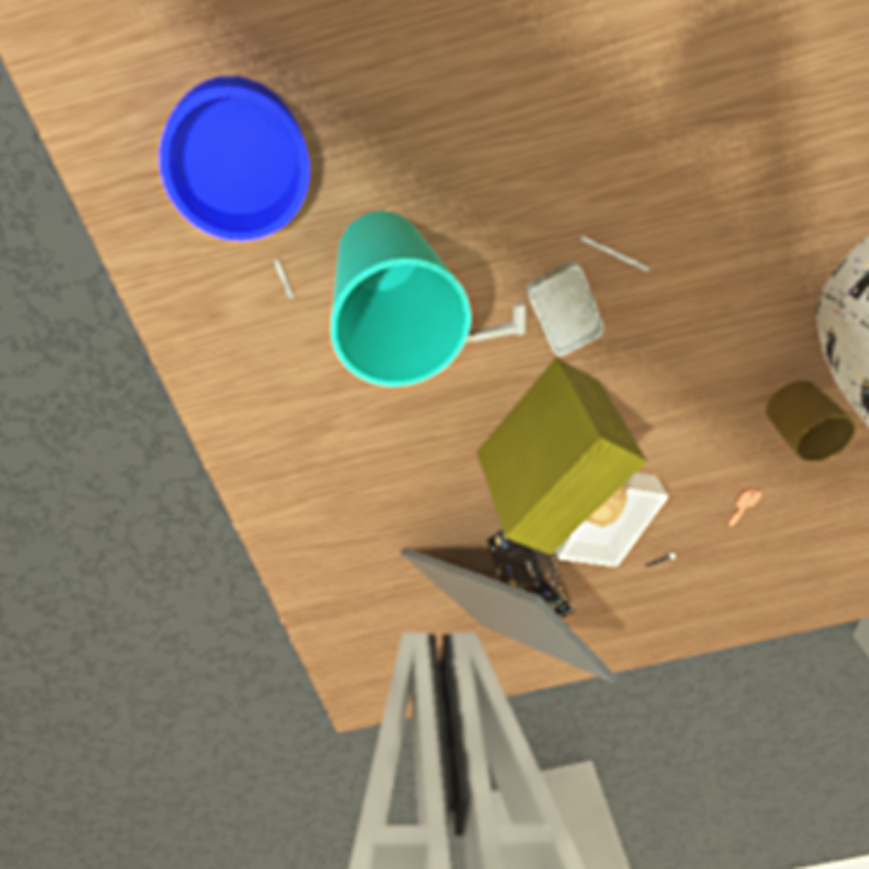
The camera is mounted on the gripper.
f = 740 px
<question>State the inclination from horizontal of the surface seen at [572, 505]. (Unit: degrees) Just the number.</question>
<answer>0</answer>
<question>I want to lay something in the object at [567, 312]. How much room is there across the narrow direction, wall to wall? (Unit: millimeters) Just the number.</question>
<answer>38</answer>
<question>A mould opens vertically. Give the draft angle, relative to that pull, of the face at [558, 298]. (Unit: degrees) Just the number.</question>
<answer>89</answer>
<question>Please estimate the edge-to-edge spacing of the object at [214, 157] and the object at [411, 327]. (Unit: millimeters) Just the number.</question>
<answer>39</answer>
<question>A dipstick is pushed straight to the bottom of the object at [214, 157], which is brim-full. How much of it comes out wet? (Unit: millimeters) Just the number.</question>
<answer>28</answer>
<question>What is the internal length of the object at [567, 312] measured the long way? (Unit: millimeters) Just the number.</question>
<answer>65</answer>
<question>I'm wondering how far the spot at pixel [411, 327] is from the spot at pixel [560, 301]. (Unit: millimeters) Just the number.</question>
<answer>136</answer>
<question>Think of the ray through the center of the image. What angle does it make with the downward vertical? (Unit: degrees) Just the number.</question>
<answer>39</answer>
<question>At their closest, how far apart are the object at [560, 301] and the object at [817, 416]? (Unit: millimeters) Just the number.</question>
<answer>193</answer>
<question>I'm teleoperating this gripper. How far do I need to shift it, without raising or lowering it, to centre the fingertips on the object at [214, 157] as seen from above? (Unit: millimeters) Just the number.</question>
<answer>89</answer>
